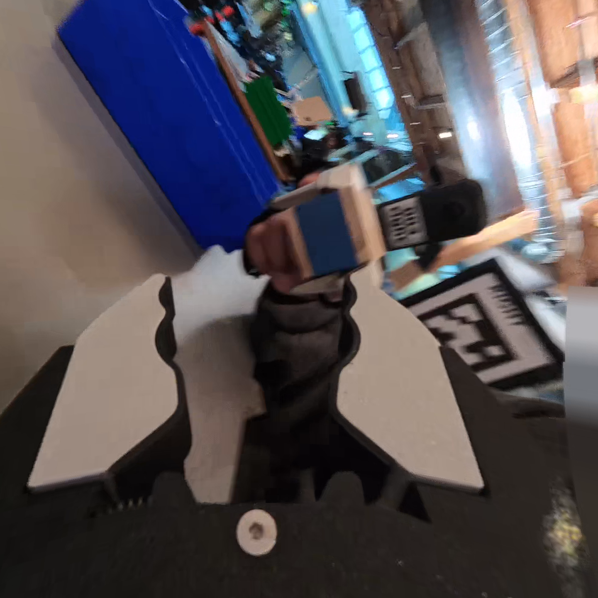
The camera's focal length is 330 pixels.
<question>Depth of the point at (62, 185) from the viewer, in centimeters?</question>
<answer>~24 centimeters.</answer>
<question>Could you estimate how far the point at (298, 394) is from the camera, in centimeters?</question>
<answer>~42 centimeters.</answer>
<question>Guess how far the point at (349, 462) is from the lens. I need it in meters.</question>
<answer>~0.07 meters.</answer>
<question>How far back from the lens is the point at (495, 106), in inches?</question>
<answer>~151 inches.</answer>
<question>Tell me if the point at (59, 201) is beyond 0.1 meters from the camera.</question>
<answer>Yep.</answer>
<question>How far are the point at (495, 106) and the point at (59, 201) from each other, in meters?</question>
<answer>~4.66 meters.</answer>
